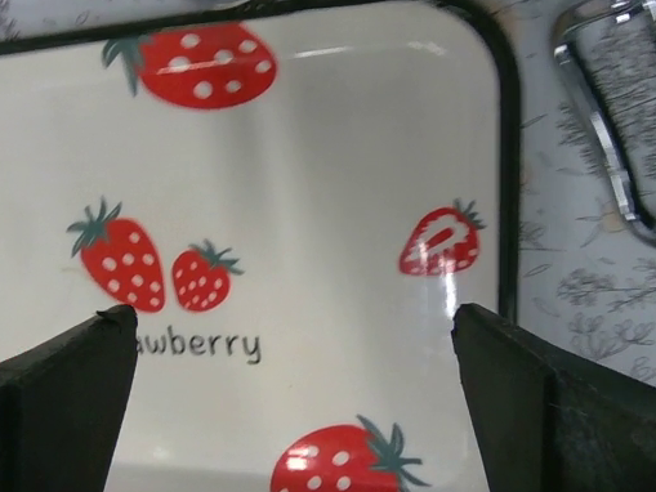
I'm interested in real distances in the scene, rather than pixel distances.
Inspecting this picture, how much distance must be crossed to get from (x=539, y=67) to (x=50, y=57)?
218mm

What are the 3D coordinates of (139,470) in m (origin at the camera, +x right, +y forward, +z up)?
(-0.116, 0.335, -0.139)

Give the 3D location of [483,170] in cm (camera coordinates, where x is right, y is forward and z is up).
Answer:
(6.6, 24.3, 3.2)

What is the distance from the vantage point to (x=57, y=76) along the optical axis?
0.861 ft

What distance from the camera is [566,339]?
26.2cm

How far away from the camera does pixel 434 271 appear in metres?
0.260

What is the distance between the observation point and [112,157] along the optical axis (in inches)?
10.73

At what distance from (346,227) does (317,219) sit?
0.045 feet

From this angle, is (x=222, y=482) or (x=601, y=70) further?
(x=222, y=482)

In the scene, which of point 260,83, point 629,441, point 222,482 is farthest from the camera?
point 222,482

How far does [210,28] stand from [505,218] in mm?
148

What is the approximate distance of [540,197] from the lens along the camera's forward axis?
244 millimetres

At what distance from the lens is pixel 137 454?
1.086 ft

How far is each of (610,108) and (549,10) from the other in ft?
0.148

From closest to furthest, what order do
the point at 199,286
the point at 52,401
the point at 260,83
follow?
the point at 52,401, the point at 260,83, the point at 199,286

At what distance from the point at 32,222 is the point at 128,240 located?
57 millimetres

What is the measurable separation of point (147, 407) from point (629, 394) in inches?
11.17

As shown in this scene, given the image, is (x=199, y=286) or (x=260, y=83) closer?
(x=260, y=83)

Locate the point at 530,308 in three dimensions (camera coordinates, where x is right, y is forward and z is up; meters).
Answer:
(0.092, 0.260, -0.029)

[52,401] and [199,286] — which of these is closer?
[52,401]

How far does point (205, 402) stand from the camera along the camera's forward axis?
308mm

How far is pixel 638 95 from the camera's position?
0.740ft

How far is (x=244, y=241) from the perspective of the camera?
27.3 cm
